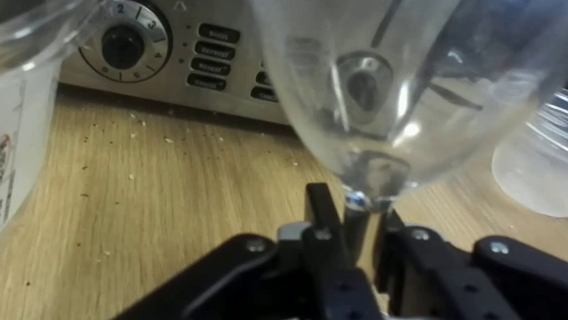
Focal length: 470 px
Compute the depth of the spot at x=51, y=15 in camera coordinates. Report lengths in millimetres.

~137 mm

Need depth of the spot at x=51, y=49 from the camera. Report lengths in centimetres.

~14.0 cm

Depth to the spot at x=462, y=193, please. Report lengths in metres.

~0.342 m

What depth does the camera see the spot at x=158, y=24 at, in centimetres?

~25.7 cm

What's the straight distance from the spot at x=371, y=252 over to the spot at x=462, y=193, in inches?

~8.5 in

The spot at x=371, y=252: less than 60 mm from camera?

no

